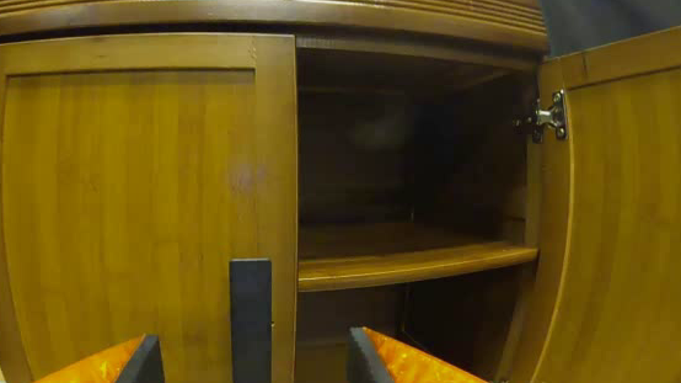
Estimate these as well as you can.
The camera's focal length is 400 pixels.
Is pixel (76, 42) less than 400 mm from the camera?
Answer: Yes.
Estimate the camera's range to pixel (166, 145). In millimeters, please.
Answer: 265
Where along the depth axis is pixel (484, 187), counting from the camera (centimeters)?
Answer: 50
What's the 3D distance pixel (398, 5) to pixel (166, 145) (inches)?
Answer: 10
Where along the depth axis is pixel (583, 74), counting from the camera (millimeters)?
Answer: 320
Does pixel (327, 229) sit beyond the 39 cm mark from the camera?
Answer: Yes.
